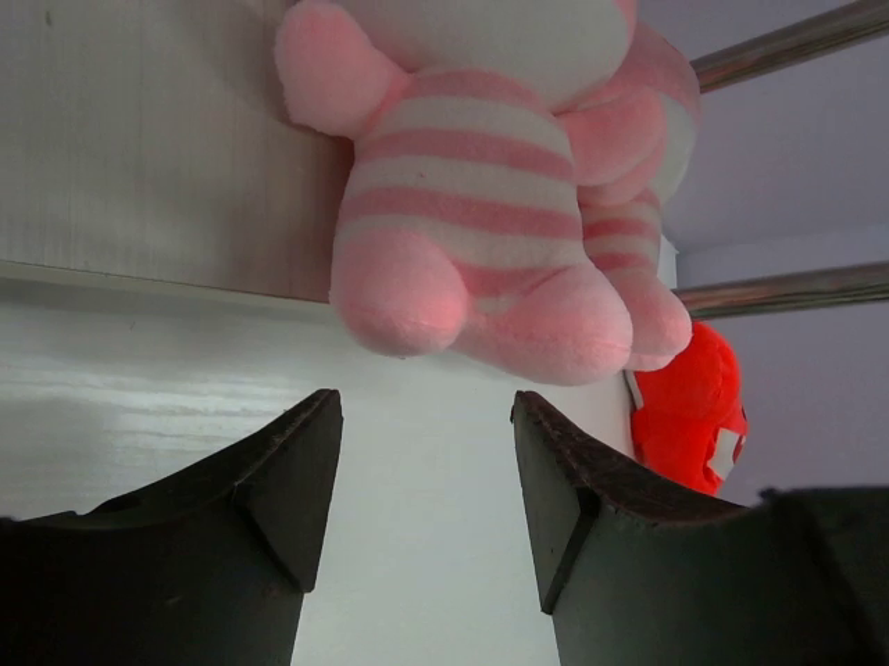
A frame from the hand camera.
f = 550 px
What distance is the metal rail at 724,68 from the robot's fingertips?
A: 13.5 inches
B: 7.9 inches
A

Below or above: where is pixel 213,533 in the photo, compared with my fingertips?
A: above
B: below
B

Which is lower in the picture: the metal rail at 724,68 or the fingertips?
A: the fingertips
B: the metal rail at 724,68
A

